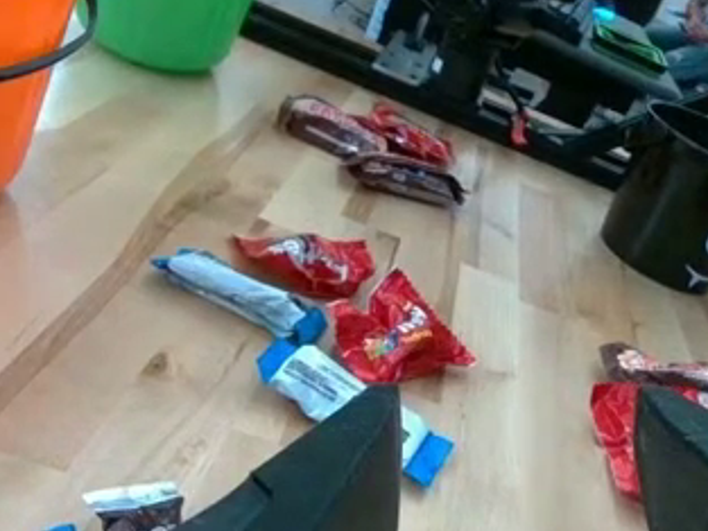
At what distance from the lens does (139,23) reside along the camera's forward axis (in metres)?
0.564

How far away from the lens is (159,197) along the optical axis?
44.5 centimetres

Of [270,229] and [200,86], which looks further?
[200,86]

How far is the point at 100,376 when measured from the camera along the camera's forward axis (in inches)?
12.39

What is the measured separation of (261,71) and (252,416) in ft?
1.421

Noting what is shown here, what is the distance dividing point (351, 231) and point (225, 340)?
15.4cm

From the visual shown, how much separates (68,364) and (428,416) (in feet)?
0.523

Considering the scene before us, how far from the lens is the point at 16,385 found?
0.978 feet

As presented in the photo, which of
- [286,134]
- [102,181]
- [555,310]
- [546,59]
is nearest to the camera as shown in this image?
[102,181]

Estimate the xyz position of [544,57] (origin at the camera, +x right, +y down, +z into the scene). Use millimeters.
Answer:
(271, -296, 1023)

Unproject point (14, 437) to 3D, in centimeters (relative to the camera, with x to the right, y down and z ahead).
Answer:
(-12.0, 6.2, 27.8)

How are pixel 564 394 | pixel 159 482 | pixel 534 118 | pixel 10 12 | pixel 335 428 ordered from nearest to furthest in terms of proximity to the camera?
pixel 335 428 → pixel 159 482 → pixel 10 12 → pixel 564 394 → pixel 534 118

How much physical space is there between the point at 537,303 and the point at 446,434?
0.168 meters

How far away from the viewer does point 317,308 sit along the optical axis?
393mm

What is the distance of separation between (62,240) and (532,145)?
19.60 inches

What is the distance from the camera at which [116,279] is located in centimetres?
37.1

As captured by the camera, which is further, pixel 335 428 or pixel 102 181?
pixel 102 181

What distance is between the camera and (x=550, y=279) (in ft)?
1.716

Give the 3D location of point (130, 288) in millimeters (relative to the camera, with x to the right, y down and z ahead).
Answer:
(-105, 11, 367)

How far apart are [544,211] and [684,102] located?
202 millimetres

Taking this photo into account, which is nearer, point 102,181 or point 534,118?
point 102,181

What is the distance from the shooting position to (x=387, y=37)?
88.6 cm

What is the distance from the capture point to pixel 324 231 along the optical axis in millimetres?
473
